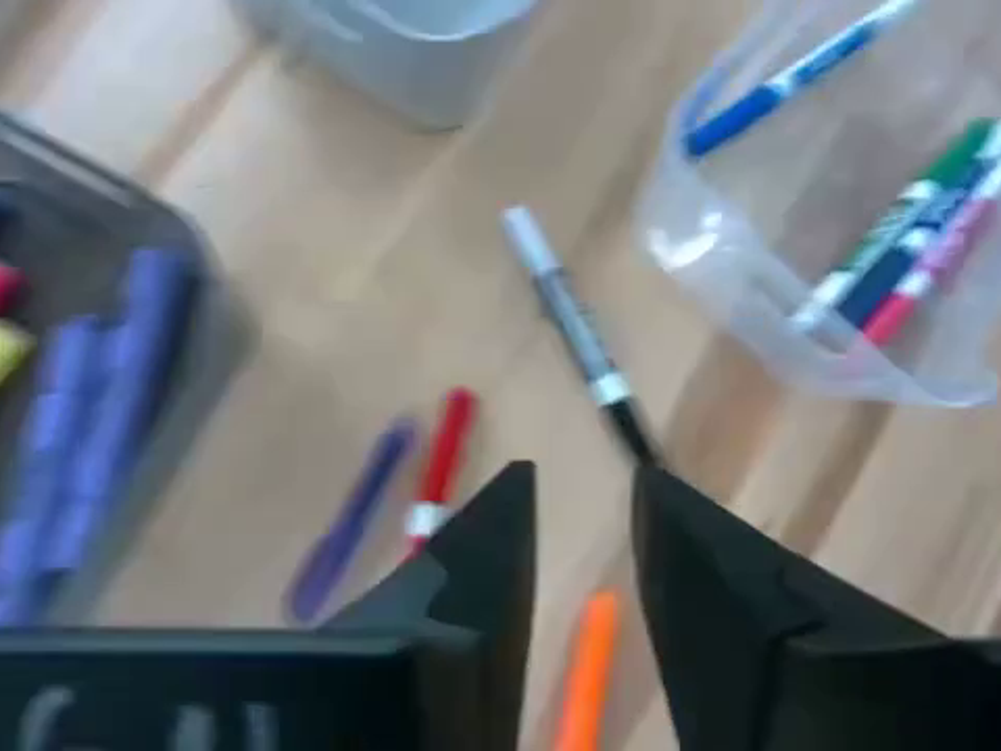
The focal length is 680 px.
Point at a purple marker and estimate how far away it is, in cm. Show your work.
Location: (161, 274)
Edge pixels: (71, 569), (170, 250)
Size in pixels = sqrt((170 - 71)^2 + (569 - 250)^2) = 334 px
True size: about 11.8 cm
Depth = focal length * true size / size in pixels = 680 * 11.8 / 334 = 24.0 cm
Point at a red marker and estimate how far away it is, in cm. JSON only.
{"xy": [453, 428], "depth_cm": 26.3}
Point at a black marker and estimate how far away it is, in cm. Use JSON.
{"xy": [605, 382], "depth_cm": 27.2}
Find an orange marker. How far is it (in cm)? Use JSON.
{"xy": [587, 681], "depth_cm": 26.0}
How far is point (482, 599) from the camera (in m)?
0.063
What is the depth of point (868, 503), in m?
0.293
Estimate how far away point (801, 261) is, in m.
0.300
